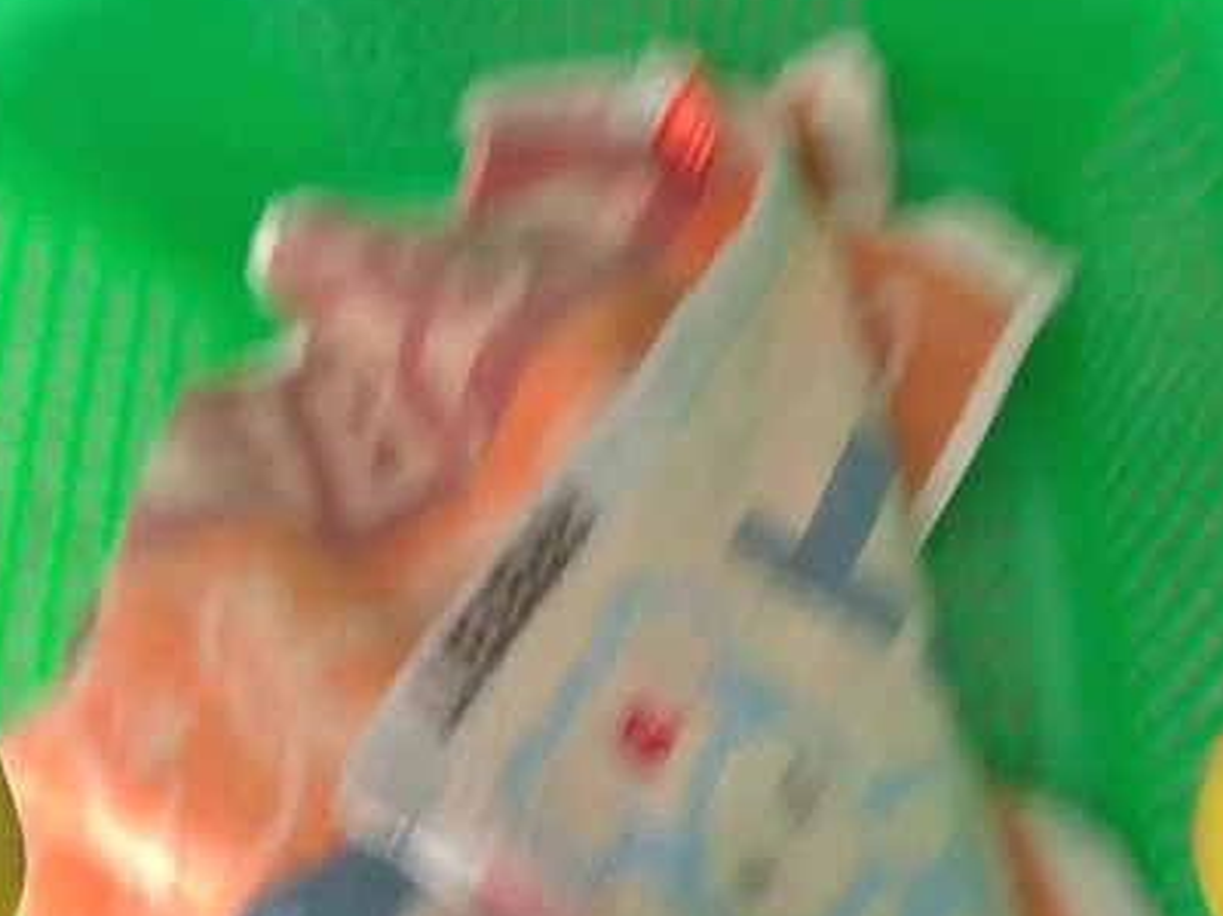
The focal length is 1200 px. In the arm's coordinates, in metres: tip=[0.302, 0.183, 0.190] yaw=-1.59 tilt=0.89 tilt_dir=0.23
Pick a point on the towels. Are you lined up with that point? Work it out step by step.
Towels: pixel (654, 651)
Spot straight below the gripper: (803, 831)
Gap right in the image ≈ -0.020 m
Gap up in the image ≈ 0.028 m
Image right, in the arm's axes = (cos(yaw), sin(yaw)) = (cos(-1.59), sin(-1.59)) = (-0.019, -1.000)
Image up, in the arm's axes = (-sin(yaw), cos(yaw)) = (1.000, -0.019)
Move = gap right × image right + gap up × image up = -0.020 × (-0.019, -1.000) + 0.028 × (1.000, -0.019) = (0.028, 0.019) m
Target = tip + move = (0.302, 0.183) + (0.028, 0.019) = (0.330, 0.202) m
Distance to move = √(0.028² + 0.019²) = 0.034 m
Lined up (within 0.02 m)? 0.034 ≥ 0.02, so no
